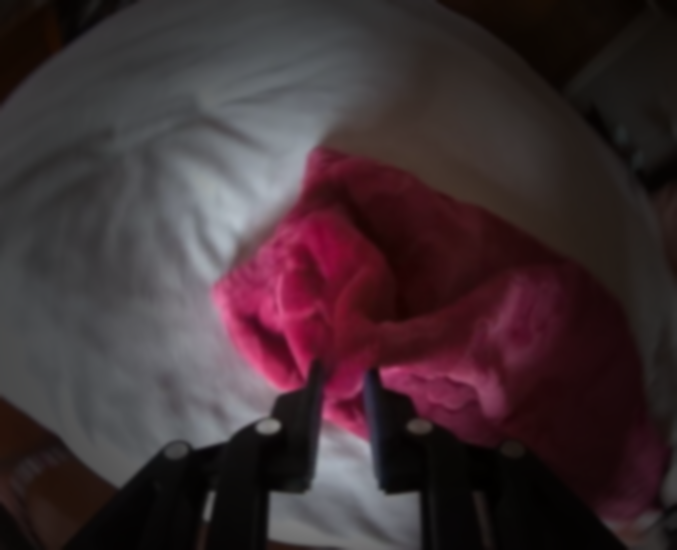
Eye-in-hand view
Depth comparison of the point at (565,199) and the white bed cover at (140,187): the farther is the point at (565,199).
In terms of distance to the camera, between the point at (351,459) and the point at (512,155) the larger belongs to the point at (512,155).
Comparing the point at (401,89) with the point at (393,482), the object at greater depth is the point at (401,89).
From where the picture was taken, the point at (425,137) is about 31.1 cm away.
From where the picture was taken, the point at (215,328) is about 22.8 cm away.
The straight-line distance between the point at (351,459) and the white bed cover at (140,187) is 32.1 cm.
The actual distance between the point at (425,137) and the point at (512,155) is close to 14.2 cm.
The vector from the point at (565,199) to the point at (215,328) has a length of 48.1 cm.
